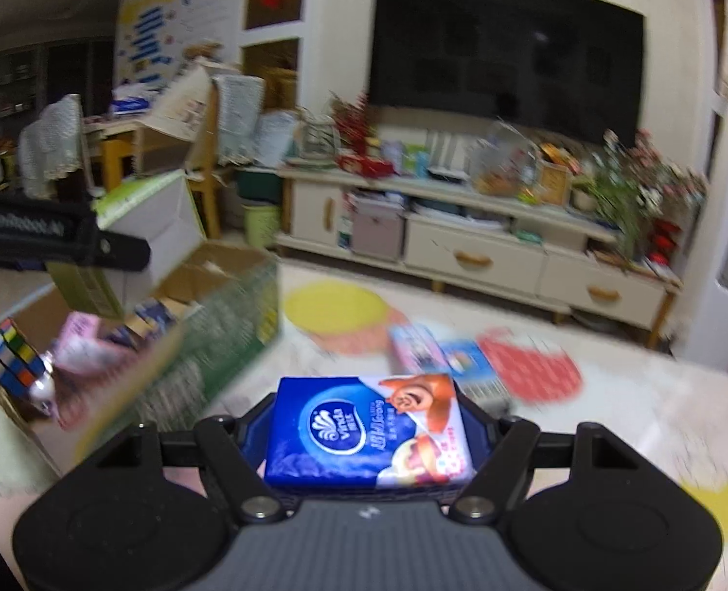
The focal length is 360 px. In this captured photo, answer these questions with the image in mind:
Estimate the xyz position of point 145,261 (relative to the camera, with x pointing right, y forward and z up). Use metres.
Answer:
(-0.104, 0.150, 0.018)

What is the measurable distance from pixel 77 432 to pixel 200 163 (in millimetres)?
1493

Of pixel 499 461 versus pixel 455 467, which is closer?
pixel 499 461

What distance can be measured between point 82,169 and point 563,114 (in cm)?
196.3

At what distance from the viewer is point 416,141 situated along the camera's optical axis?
4.687ft

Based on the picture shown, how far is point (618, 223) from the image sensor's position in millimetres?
1068

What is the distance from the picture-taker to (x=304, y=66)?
4.730ft

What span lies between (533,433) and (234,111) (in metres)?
1.605

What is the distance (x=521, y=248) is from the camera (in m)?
1.159

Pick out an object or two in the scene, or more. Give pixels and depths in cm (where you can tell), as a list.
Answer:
- blue tissue pack [366, 432]: 9.7 cm
- carton [225, 276]
- patterned bench [638, 412]: 29.7 cm
- green box [147, 228]: 16.3 cm

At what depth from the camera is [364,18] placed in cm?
124.4

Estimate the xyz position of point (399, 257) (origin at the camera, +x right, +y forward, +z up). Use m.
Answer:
(0.135, 1.352, 0.144)

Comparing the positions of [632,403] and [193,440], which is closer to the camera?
[193,440]

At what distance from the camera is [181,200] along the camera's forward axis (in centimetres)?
18.4

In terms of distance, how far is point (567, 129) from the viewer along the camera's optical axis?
1.130 meters

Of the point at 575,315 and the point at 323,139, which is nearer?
the point at 575,315

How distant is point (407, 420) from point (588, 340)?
435mm

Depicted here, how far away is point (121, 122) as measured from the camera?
45.50 inches
